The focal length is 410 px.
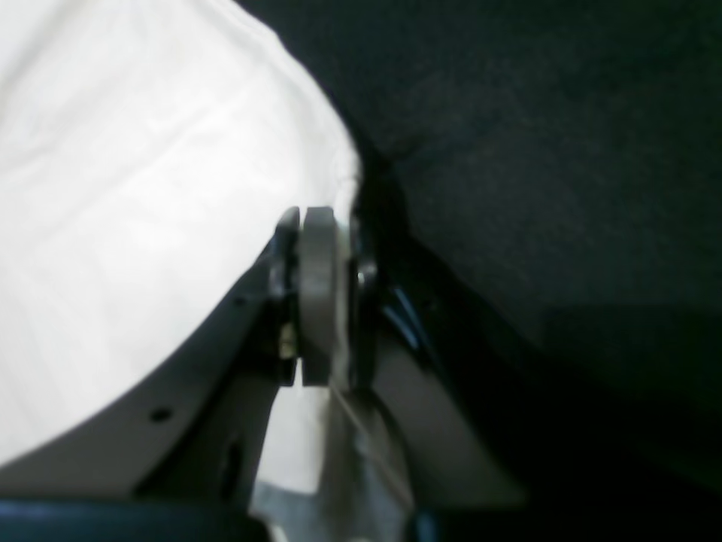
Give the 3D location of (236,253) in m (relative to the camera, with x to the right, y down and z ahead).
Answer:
(-0.044, -0.006, 0.141)

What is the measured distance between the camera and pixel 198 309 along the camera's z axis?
145 mm

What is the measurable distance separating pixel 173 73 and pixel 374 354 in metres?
0.131

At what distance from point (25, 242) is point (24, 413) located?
0.075 metres

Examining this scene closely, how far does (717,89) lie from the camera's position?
11.0 centimetres

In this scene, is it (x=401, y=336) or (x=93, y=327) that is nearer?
(x=401, y=336)

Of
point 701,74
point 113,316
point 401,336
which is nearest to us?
point 401,336

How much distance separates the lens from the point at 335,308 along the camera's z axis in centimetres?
9.3

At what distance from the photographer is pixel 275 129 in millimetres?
136

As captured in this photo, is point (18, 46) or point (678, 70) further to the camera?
point (18, 46)

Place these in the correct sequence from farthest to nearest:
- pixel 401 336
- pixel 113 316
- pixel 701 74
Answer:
pixel 113 316
pixel 701 74
pixel 401 336

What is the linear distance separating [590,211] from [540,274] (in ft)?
0.070

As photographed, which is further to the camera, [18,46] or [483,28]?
[18,46]

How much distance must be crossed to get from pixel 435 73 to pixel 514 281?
0.226ft

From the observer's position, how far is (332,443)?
125 millimetres

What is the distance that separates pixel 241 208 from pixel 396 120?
0.060 m

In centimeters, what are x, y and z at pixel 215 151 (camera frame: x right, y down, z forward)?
(-5.2, -4.3, 14.5)

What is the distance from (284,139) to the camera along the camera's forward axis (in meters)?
0.135

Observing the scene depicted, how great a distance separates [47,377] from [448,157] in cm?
18.2

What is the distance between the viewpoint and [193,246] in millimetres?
147

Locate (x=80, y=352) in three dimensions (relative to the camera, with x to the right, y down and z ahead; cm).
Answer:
(-11.5, 3.3, 16.1)

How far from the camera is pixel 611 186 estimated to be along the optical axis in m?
0.116

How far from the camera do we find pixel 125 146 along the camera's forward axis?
0.157 meters
